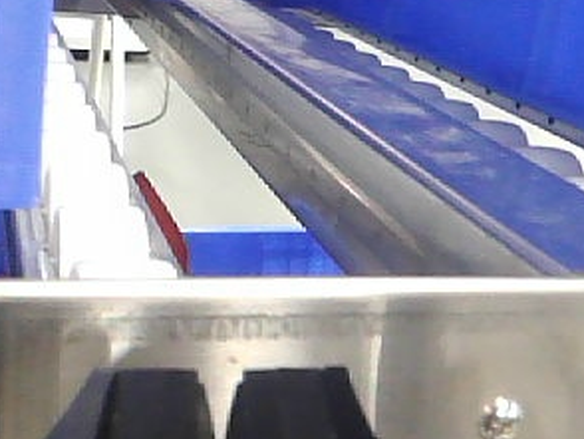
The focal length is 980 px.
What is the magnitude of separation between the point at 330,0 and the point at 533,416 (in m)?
0.423

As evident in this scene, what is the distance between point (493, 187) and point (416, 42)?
0.206m

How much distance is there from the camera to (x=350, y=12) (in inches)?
22.18

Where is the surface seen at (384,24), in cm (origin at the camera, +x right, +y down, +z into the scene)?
(4.9, -10.5, 52.4)

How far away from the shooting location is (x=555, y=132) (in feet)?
1.226

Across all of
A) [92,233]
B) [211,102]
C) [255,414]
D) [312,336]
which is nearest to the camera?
[255,414]

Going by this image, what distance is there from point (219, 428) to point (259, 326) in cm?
3.2

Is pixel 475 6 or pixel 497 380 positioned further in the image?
pixel 475 6

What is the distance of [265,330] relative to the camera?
0.583ft

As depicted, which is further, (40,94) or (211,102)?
(211,102)

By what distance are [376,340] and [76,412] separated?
3.77 inches

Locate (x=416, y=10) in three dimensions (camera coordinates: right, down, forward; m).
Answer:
(0.064, -0.108, 0.505)

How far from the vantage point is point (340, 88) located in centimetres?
40.5

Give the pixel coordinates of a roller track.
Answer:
(485,142)

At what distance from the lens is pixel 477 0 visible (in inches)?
18.20

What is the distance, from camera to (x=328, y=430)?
95mm

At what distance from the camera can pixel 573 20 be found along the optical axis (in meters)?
0.399

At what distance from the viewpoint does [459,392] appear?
20.1cm
